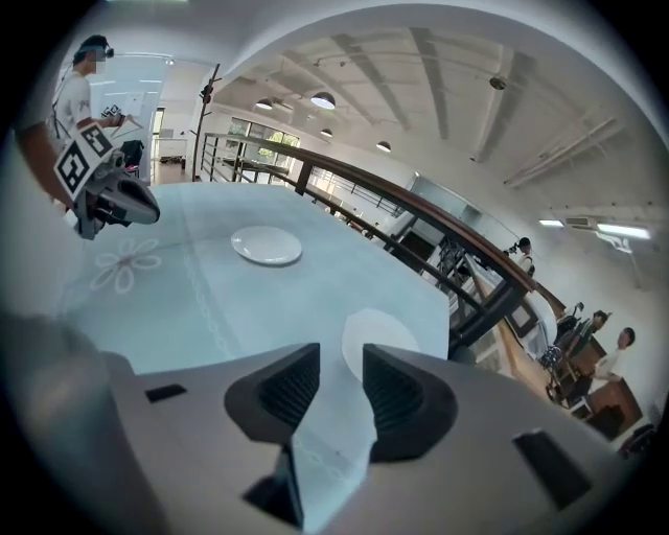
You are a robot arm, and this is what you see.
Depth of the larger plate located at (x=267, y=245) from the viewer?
Approximately 34.6 cm.
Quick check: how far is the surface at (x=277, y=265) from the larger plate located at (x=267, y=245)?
Approximately 7.0 cm.
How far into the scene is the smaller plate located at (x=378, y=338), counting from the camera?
Approximately 26.2 cm.
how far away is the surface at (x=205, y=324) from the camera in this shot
Approximately 16.7 cm.
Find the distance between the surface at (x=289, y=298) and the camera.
Approximately 26.3 cm.
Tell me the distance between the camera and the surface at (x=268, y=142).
Approximately 104.3 cm.
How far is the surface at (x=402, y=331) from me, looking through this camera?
Approximately 29.4 cm.
